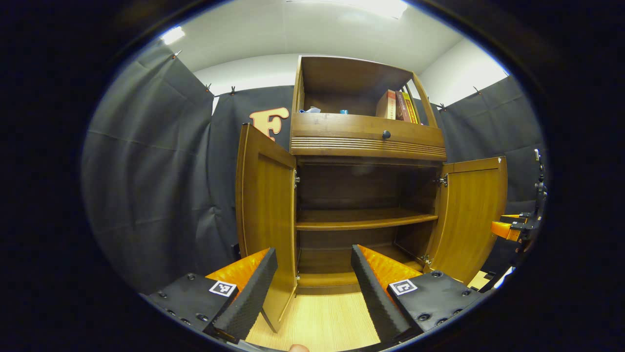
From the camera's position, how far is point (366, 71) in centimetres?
62.0

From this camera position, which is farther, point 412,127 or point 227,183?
point 227,183

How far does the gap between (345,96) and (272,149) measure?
872mm

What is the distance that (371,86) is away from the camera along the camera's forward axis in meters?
0.742

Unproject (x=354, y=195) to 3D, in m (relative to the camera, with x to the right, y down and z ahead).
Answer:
(0.219, 0.100, 0.764)

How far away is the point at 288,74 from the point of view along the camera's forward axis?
1060 millimetres

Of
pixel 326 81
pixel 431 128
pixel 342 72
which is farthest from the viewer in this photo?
pixel 326 81

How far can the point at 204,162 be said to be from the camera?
0.830m

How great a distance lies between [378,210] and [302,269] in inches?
17.23

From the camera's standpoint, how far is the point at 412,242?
0.576m

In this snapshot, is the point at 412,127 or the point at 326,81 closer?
the point at 412,127

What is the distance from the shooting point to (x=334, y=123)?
0.433 meters

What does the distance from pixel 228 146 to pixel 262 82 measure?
27.24 inches

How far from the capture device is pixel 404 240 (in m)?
0.663

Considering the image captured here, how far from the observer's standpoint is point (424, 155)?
1.391 ft

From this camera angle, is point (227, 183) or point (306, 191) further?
point (227, 183)

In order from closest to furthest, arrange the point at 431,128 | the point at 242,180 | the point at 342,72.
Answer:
1. the point at 242,180
2. the point at 431,128
3. the point at 342,72

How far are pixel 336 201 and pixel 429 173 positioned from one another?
1.526 ft

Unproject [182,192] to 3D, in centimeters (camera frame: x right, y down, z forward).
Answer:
(-68.3, 8.4, 61.6)

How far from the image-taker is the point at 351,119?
1.426ft

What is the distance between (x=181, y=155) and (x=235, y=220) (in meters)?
0.608

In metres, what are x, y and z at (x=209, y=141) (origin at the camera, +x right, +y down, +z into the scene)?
(-0.696, -0.289, 0.877)

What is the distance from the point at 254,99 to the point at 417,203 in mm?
1288
